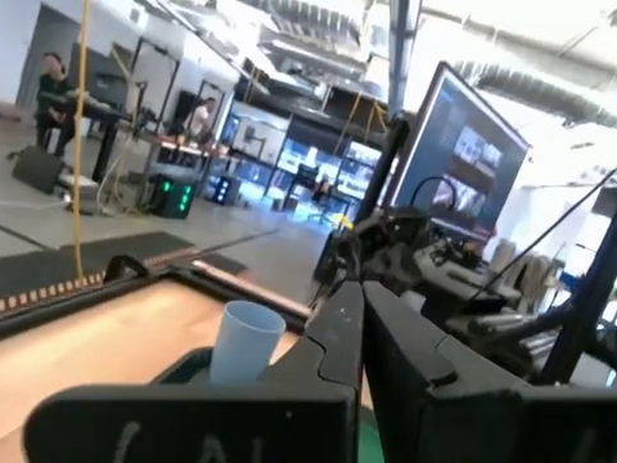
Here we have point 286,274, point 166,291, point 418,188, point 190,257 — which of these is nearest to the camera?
point 166,291

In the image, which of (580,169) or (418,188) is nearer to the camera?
(418,188)

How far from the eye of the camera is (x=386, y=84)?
208.22 inches

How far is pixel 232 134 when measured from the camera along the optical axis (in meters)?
5.793

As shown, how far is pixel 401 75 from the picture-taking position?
414.5 centimetres

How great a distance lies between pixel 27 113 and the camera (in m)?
5.445

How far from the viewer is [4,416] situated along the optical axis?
363 mm

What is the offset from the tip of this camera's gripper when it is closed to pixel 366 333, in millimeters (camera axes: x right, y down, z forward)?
(-1, 2, -20)

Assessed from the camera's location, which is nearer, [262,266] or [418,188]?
[418,188]

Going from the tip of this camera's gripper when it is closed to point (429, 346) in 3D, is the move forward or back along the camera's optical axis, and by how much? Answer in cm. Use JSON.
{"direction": "back", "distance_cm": 3.9}

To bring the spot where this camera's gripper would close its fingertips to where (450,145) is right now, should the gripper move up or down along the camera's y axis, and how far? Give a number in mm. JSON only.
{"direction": "up", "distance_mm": 273}

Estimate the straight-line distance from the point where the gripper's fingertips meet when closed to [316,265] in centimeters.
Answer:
471.9

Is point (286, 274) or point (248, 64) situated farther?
point (248, 64)

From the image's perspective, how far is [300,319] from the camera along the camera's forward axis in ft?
2.634

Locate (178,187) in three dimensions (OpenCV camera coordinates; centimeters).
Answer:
(-143.7, -48.8, 464.0)

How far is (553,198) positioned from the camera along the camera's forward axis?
4.935 m

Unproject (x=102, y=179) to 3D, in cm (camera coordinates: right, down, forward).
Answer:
(-214.5, -54.1, 438.3)

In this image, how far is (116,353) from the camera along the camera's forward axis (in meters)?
0.511

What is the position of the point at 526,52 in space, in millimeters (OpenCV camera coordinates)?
(2043, -1681, 3827)

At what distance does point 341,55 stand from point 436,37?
1.559 metres

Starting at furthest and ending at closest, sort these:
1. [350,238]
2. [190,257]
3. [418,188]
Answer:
[190,257]
[418,188]
[350,238]

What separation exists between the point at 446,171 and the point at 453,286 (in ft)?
1.208

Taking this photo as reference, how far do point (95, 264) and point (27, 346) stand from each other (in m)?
2.564

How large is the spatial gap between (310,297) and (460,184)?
258.4cm

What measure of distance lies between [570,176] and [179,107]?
4.855 metres

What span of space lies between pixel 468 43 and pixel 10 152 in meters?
5.107

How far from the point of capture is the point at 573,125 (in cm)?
420.4
